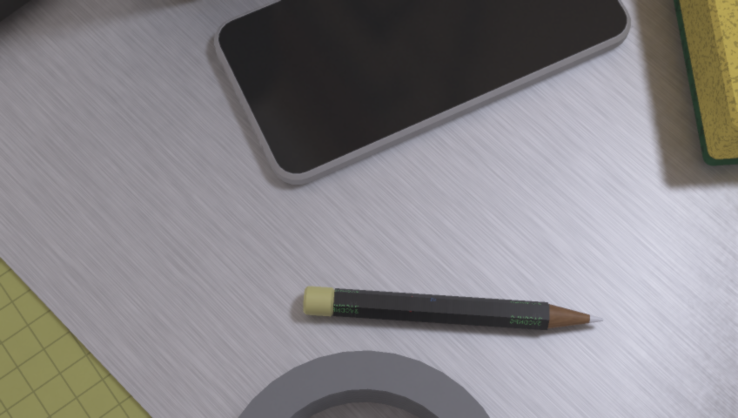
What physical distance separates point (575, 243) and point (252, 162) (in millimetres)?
129

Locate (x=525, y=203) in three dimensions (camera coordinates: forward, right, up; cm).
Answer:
(45.0, 6.0, 0.2)

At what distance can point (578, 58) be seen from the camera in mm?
464

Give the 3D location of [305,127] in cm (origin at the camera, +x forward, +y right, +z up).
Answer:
(45.1, -2.4, 3.2)

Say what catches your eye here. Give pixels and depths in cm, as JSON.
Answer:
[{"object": "phone", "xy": [393, 67], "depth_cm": 46.0}]

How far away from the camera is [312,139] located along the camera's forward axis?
1.474 feet

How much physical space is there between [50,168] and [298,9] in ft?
0.382

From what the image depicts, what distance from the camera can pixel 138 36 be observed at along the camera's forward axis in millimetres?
473

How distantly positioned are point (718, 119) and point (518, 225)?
0.084 metres

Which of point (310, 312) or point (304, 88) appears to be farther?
point (304, 88)

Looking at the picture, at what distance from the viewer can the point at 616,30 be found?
0.467 m

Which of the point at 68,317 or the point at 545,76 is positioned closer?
the point at 68,317

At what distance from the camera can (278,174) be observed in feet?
1.469

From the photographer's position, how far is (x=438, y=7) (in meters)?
0.470

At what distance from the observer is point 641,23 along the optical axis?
47.8cm

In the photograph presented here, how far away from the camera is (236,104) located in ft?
1.519
